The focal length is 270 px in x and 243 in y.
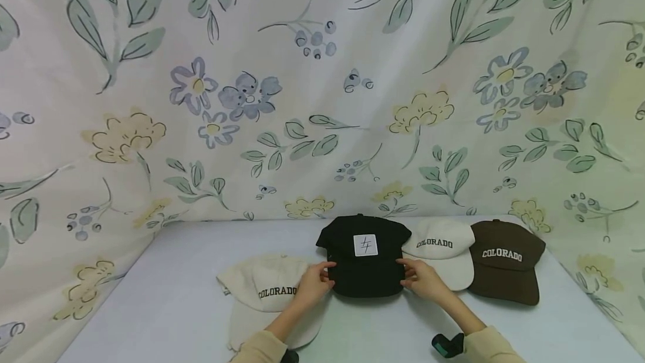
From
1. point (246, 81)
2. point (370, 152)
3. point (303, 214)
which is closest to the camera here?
point (246, 81)

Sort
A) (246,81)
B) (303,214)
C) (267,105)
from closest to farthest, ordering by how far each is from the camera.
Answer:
(246,81)
(267,105)
(303,214)

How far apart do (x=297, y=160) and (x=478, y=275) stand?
1.596ft

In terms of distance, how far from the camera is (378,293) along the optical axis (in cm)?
56.1

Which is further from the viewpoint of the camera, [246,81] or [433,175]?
[433,175]

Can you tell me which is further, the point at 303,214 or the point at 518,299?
the point at 303,214

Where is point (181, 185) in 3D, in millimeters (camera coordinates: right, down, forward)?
(-333, 10, 682)

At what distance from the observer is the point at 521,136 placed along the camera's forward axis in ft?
1.95

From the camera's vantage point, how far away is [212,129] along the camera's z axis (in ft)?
1.85

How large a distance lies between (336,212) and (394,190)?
0.17 m

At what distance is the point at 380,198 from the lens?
28.31 inches

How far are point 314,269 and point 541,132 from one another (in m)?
0.60

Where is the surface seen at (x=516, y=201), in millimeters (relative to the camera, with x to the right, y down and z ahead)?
(533, 61, 718)

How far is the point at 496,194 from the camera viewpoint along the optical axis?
0.71m

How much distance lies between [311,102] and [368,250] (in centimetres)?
36.5

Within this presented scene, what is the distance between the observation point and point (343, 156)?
63.4 centimetres

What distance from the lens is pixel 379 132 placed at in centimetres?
58.2

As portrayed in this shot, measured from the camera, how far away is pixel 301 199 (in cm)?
73.1

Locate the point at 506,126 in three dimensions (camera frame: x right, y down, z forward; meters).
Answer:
(0.411, -0.137, 0.581)

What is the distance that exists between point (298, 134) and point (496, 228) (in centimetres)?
52.9

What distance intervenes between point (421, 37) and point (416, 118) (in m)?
0.17

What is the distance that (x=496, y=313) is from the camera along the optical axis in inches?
19.91

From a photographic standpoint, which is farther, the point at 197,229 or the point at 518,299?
the point at 197,229
